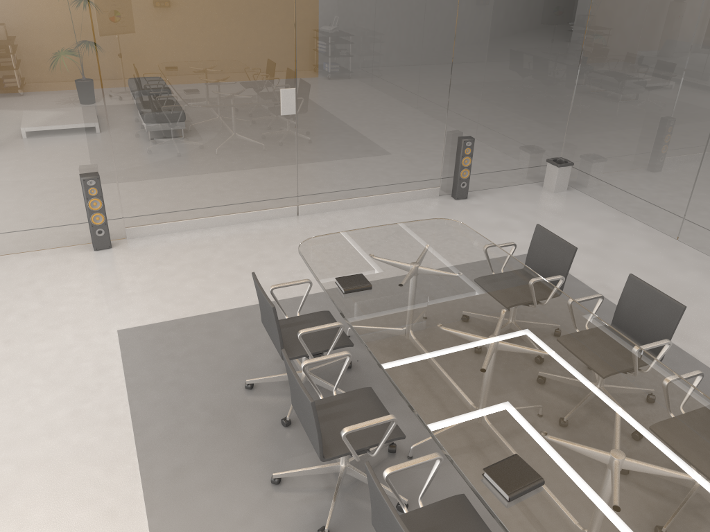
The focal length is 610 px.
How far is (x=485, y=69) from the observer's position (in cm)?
660

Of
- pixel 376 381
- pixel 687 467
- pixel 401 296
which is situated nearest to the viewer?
pixel 687 467

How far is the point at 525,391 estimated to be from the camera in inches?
115

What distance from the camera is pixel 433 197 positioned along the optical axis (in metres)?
7.05

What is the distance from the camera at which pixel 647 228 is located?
648 centimetres

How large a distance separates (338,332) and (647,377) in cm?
164

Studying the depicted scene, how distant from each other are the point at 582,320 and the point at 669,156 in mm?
3545

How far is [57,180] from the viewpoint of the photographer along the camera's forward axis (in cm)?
538

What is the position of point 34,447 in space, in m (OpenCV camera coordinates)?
(-1.81, 1.03, 3.48)

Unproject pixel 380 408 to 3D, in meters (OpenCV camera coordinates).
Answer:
(0.13, 0.75, 3.23)

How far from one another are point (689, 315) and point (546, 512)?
3.36m

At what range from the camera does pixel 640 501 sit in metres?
2.37

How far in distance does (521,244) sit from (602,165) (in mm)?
1801

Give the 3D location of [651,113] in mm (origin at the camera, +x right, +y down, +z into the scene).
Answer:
(3028, -1562, 6281)

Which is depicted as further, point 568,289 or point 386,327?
point 568,289

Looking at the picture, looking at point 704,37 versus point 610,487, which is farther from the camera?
point 704,37

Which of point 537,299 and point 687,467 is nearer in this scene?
point 687,467

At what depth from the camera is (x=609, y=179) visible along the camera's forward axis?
693 cm

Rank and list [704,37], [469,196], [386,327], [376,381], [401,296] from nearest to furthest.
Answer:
[386,327]
[401,296]
[376,381]
[704,37]
[469,196]

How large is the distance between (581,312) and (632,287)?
1.64ft

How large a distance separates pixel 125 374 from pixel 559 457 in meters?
2.81

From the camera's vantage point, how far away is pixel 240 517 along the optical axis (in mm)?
3096

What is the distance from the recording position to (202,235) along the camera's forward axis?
5.98m
